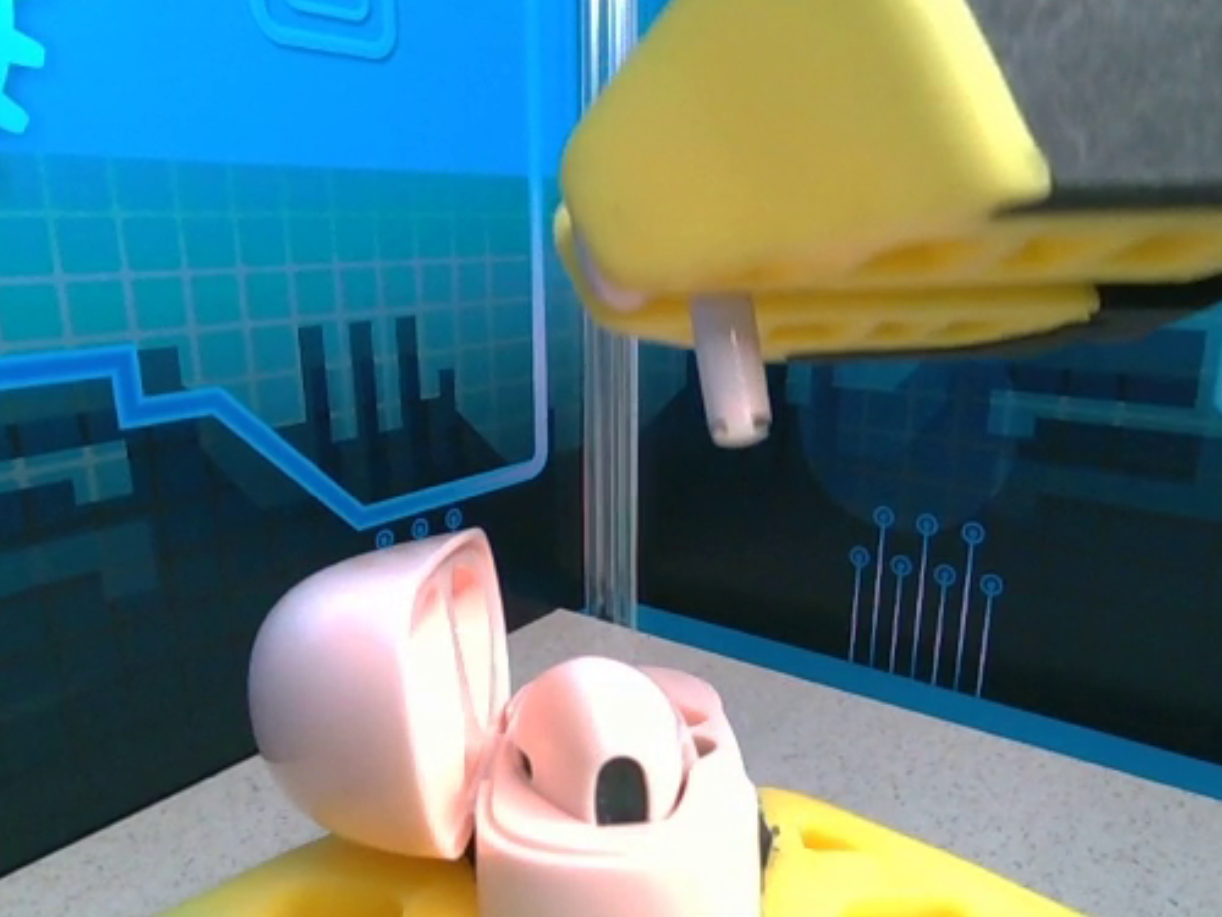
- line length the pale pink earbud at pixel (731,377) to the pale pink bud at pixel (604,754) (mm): 41
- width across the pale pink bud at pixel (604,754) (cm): 1.3
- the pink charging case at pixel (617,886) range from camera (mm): 58
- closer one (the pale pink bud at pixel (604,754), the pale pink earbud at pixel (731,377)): pale pink bud
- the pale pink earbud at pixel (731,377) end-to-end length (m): 0.014
